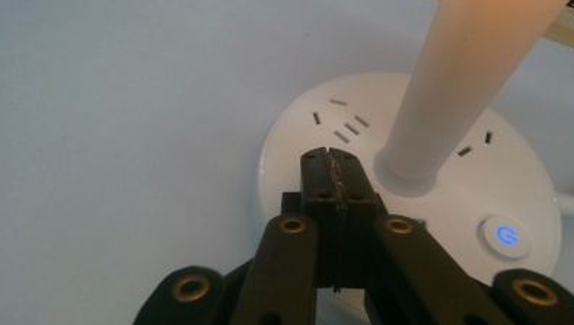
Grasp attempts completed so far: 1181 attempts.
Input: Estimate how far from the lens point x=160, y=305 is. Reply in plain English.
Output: Approximately 2.0 in.
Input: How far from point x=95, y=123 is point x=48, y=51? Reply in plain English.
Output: I get 3.0 in.
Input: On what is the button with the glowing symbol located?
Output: On the round white base.
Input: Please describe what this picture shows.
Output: A black gripper is positioned over a round white base that has an upright column, a button with a glowing blue power symbol and several small dark marks or slivers, all on a pale surface.
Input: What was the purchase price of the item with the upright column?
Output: The purchase price cannot be determined from the photo.
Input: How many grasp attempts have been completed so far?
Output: 1181 attempts.
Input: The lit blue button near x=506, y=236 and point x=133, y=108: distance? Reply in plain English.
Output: Close to 7.3 in.
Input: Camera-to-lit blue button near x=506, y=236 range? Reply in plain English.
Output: The lit blue button near x=506, y=236 sits about 4.1 in away.
